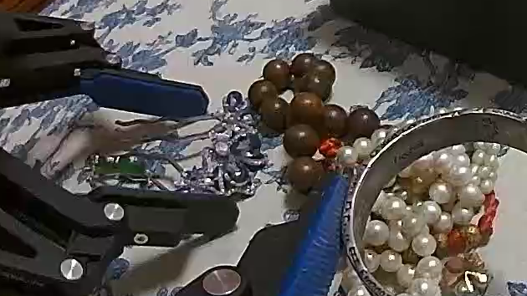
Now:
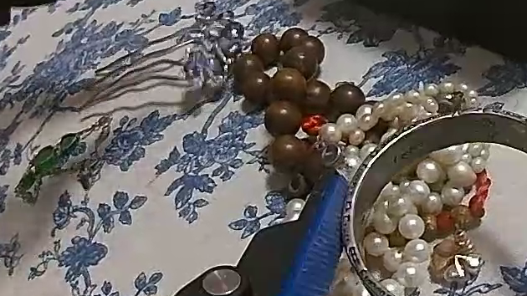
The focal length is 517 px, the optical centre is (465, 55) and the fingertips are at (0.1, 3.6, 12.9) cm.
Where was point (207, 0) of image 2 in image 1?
[222, 22]
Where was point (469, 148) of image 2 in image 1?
[475, 161]
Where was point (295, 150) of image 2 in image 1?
[312, 171]
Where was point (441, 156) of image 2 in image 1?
[450, 174]
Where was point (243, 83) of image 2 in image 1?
[259, 106]
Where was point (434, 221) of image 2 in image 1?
[445, 239]
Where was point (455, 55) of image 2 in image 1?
[464, 80]
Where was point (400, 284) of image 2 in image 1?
out of view
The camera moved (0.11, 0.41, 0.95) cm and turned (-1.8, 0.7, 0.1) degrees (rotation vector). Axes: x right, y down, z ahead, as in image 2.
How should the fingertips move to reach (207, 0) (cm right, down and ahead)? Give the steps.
In image 1: (222, 22)
Lens distortion: too large to triangulate
Estimated depth ≈ 26.2 cm
Right of the camera ≈ -14.5 cm
Down from the camera ≈ -3.1 cm
Offset = (right, down, depth) − fingertips = (-14.5, -3.1, 26.2) − (0.1, 3.6, 12.9) = (-14.6, -6.7, 13.3) cm
If I closed now, would that point be between the fingertips? no
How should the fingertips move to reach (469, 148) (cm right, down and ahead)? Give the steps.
In image 1: (475, 161)
Lens distortion: small
Without the rotation = (475, 161) rotated by (1.8, -0.7, -0.1) degrees = (469, 144)
Shift in y = 144 − 148 = -4 px, too small to triangulate
Estimated depth ≈ 17.2 cm
Right of the camera = (x − centre x) × depth / focal length = (469 − 465) × 17.2 / 517 = 0.1 cm
Down from the camera = (y − centre y) × depth / focal length = (148 − 55) × 17.2 / 517 = 3.1 cm
Offset = (right, down, depth) − fingertips = (0.1, 3.1, 17.2) − (0.1, 3.6, 12.9) = (0.0, -0.5, 4.3) cm
If I closed now, would that point be between the fingertips? no
